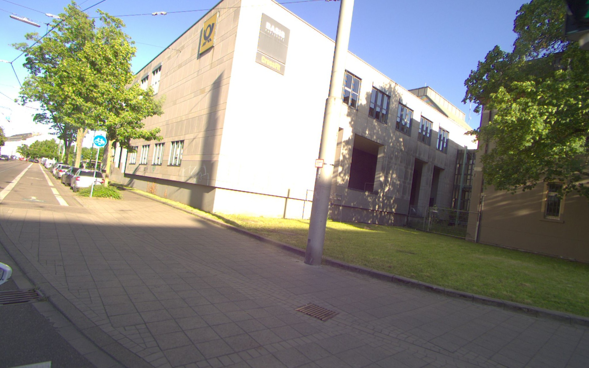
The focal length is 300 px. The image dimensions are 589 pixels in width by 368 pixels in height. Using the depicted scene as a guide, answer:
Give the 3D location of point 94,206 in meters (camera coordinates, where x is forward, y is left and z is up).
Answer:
(12.84, 8.56, -0.59)

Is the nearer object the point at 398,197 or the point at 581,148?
the point at 581,148

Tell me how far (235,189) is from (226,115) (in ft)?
12.2

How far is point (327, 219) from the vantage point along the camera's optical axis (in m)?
7.28

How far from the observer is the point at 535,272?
9.81 meters

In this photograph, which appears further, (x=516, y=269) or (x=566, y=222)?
(x=566, y=222)

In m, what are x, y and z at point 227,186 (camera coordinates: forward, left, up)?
(15.89, 3.58, 0.30)

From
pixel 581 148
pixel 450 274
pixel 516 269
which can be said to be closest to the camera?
pixel 450 274

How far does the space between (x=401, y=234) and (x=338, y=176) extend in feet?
19.0

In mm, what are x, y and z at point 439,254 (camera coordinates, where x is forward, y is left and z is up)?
(11515, -5480, -2258)

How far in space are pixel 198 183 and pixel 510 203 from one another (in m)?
19.7

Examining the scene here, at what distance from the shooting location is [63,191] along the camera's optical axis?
779 inches

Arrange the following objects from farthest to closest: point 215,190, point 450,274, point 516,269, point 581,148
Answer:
point 215,190 → point 581,148 → point 516,269 → point 450,274

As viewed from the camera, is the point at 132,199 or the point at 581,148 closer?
the point at 581,148

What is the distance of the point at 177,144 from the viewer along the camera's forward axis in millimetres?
20812

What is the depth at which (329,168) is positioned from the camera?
7.25 m

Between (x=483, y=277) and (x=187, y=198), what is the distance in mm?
15656

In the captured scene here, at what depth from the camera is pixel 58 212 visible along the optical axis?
33.1ft

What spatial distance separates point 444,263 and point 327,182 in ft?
16.6

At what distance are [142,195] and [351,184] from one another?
17997 millimetres

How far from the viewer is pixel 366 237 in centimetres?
1380

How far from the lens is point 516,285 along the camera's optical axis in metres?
7.50

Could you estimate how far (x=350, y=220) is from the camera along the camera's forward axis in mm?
22935
